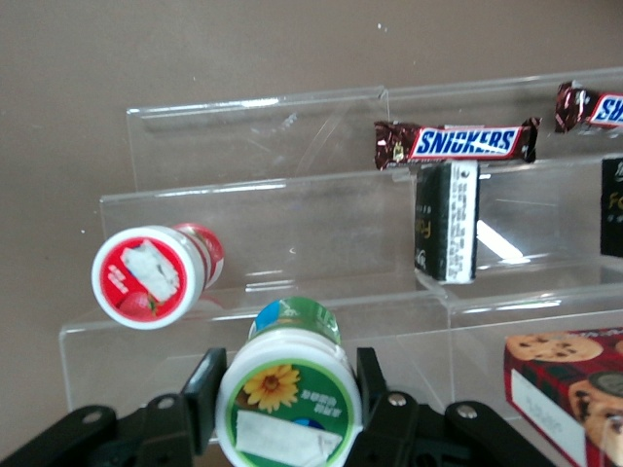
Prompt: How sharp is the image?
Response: Slightly soft and grainy

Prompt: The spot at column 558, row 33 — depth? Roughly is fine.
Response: That's 14 inches.

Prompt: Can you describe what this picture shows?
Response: A black gripper is at a white bottle with a green lid, in front of a clear tiered rack holding candy bars, another bottle and small boxes.

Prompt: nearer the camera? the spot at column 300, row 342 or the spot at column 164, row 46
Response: The spot at column 300, row 342, it seems.

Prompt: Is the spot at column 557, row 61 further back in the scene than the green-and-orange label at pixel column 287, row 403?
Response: Yes

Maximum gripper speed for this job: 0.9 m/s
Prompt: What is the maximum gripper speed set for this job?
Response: The maximum gripper speed is set to 0.9 m/s.

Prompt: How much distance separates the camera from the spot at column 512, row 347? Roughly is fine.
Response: Close to 8 inches.

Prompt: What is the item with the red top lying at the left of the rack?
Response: A white and red bottle

